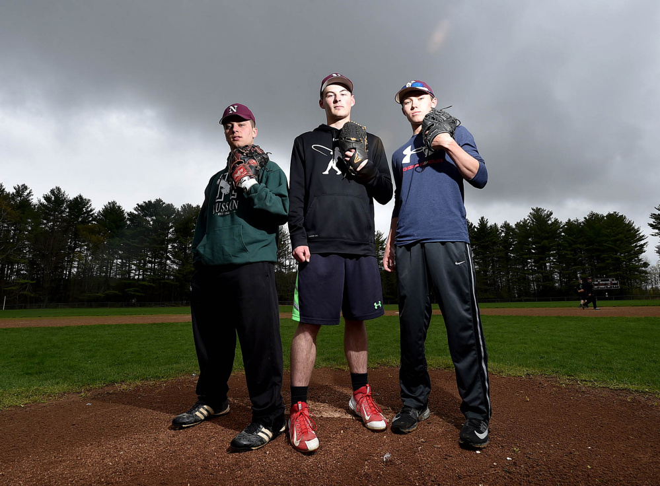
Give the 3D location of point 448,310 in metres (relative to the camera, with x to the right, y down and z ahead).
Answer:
(0.85, 0.49, 2.62)

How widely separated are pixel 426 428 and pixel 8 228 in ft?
189

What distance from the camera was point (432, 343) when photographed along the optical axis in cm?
818

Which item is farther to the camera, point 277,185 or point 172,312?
point 172,312

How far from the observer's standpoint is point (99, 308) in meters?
41.0

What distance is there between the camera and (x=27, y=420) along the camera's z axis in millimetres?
3090

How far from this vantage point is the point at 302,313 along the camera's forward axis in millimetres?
2637

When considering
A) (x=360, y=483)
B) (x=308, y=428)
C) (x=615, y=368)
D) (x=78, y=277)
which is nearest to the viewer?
(x=360, y=483)

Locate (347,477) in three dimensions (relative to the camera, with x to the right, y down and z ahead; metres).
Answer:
(0.10, 1.26, 1.96)

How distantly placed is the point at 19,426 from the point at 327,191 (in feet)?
10.3

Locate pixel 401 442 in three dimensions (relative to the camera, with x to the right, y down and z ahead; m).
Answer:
(0.46, 1.29, 2.35)

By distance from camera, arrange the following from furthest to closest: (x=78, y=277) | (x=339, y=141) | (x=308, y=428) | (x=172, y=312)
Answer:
(x=78, y=277), (x=172, y=312), (x=339, y=141), (x=308, y=428)

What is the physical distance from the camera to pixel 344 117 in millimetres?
3107

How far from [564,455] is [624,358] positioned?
522 cm

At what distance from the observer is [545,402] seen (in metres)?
3.35

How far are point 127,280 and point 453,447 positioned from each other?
174 ft

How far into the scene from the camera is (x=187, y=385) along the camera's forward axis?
14.3 ft

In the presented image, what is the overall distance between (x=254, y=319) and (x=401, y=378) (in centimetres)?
123

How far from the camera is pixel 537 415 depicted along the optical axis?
296 centimetres

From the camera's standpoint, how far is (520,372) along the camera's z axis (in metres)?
4.75

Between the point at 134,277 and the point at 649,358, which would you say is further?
the point at 134,277

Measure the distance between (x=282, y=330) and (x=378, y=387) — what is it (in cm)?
828

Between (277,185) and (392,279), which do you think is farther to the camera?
(392,279)
